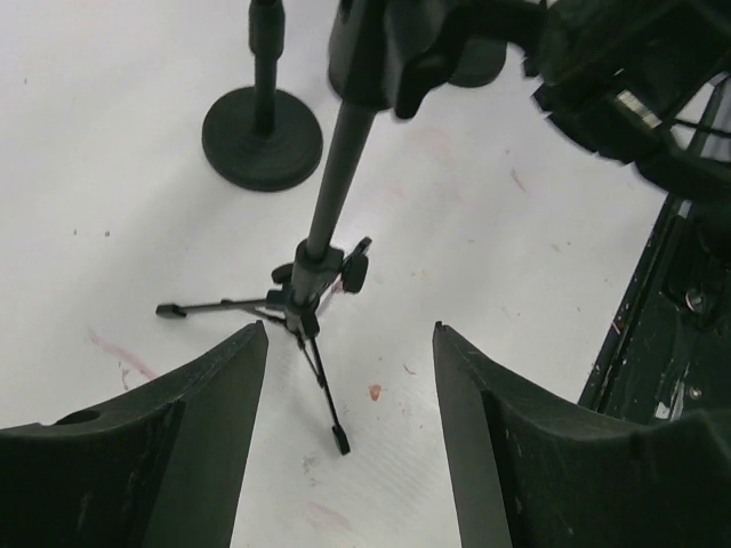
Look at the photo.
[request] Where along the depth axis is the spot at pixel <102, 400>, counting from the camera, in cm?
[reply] approximately 31.9 centimetres
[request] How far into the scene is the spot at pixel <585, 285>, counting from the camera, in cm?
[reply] approximately 44.7 centimetres
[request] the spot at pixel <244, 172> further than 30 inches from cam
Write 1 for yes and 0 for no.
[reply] 0
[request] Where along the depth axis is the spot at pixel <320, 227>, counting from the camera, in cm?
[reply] approximately 19.4 centimetres
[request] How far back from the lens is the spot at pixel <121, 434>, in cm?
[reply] approximately 6.3 centimetres
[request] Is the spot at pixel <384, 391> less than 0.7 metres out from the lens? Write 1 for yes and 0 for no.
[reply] 1
